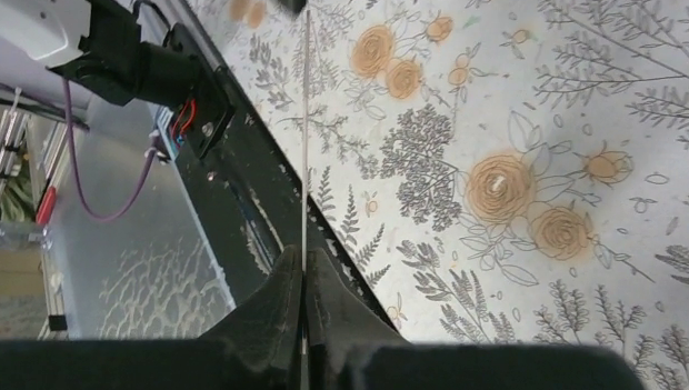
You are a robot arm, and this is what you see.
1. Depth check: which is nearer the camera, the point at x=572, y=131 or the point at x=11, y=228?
Of the point at x=572, y=131 and the point at x=11, y=228, the shallower in depth is the point at x=572, y=131.
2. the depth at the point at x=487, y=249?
The depth at the point at x=487, y=249 is 10.9 inches.
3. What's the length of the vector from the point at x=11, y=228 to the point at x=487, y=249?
The real-world distance between the point at x=11, y=228 and the point at x=487, y=249 is approximately 34.5 inches.
